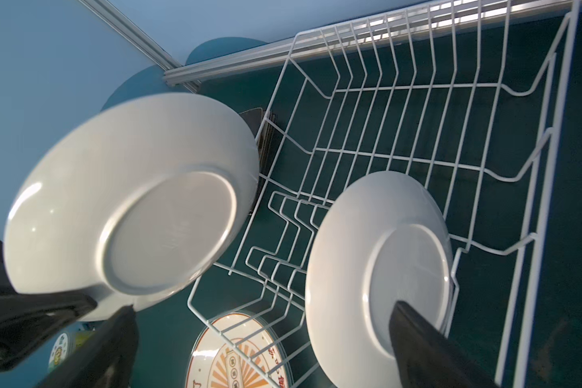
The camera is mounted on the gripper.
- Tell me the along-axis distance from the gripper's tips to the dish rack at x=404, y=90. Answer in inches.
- 14.2 inches from the fingertips.
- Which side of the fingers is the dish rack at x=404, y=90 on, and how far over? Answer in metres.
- Close to 0.233 metres to the right.
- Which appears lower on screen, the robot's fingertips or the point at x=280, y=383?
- The point at x=280, y=383 is lower in the frame.
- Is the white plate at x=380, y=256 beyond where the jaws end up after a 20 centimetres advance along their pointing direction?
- No
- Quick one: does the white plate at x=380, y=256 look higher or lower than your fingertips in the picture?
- In the picture, the white plate at x=380, y=256 appears higher than the fingertips.
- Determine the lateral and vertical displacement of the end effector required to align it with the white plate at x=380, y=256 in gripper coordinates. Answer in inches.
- It's 4.0 inches to the right and 3.0 inches down.
